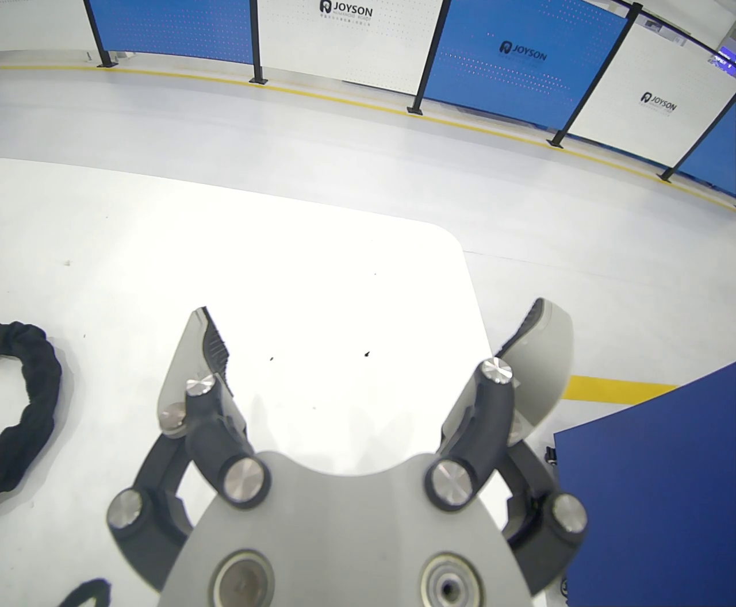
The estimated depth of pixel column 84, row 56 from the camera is 2.29 m.
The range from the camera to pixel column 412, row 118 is 2.36 m.
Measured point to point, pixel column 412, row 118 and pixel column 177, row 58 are 2.16 m apart.
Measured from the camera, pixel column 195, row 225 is 0.35 m away.
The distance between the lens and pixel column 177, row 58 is 2.32 m.
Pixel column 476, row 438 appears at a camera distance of 0.07 m.
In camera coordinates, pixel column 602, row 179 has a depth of 2.29 m.
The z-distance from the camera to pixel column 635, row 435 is 0.64 m.
